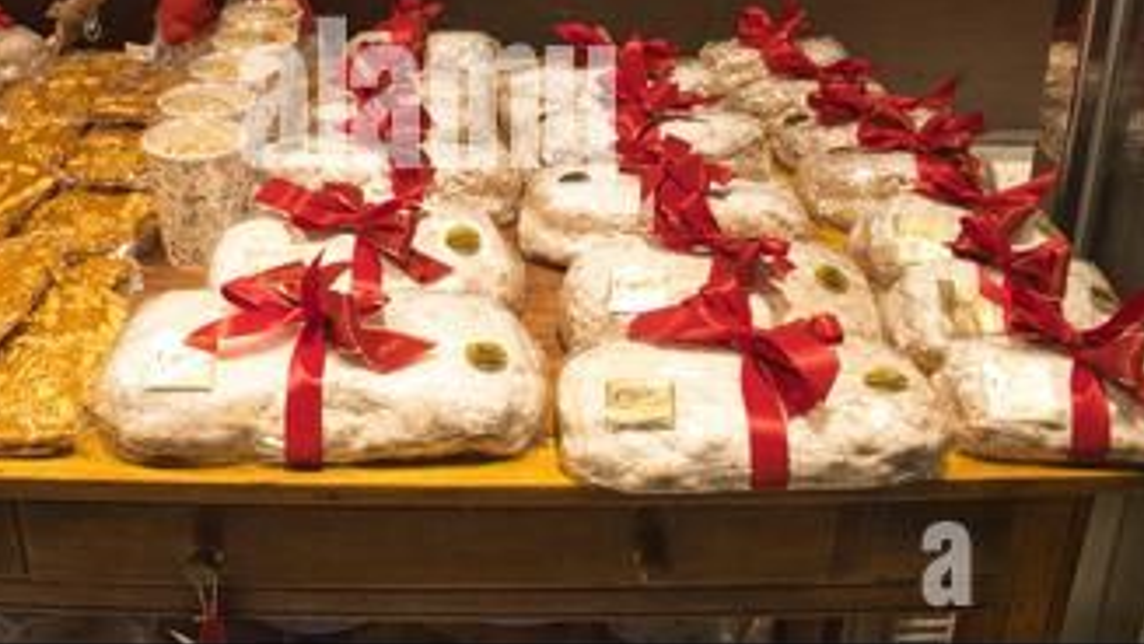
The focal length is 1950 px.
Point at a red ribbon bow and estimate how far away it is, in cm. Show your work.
Location: (313, 341)
Endpoints: (232, 281), (386, 372)
Apparent size = sqrt((386 - 232)^2 + (372 - 281)^2) = 179 px
True size ≈ 11.0 cm
Depth = focal length * true size / apparent size = 1950 * 11.0 / 179 = 119.8 cm
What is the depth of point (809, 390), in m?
1.164
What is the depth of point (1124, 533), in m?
1.314
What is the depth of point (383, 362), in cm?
118.2
